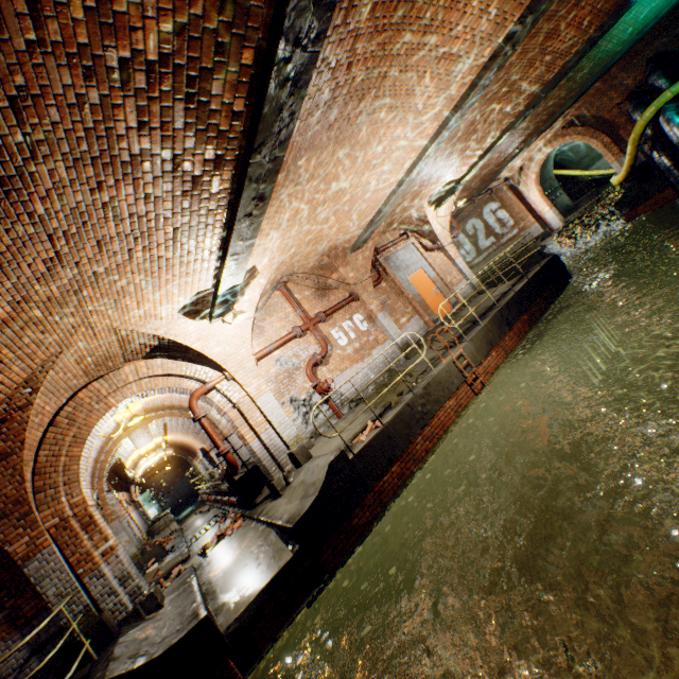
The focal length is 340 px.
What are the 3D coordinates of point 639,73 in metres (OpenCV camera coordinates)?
(12.98, -11.51, 14.70)

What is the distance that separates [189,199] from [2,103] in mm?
1956

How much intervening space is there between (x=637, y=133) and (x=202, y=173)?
686 inches

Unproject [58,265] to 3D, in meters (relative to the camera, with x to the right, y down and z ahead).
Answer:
(-3.49, -0.92, 4.22)

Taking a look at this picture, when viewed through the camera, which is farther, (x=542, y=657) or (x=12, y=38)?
(x=542, y=657)

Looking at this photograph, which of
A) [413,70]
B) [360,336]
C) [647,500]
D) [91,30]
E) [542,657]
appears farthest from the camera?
[360,336]

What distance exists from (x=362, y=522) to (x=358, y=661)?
2160mm

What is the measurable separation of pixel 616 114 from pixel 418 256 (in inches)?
478

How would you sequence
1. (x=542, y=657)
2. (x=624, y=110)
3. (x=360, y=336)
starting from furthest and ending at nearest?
(x=624, y=110)
(x=360, y=336)
(x=542, y=657)

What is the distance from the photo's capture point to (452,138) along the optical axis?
367 inches

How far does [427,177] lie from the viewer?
10891mm

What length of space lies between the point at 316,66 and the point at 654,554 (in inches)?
402

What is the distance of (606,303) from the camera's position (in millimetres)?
17734

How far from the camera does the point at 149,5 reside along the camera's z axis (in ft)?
8.24

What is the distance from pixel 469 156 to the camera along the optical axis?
36.7 ft

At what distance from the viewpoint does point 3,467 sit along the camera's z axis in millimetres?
6016

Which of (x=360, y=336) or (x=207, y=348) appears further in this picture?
(x=360, y=336)

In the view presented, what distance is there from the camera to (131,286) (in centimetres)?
549

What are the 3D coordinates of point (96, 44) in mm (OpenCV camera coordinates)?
(-1835, -2227, 2559)

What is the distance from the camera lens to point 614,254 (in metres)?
16.6

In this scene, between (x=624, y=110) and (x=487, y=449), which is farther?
(x=624, y=110)

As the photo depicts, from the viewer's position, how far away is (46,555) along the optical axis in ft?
20.1

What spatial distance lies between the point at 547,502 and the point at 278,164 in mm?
9749
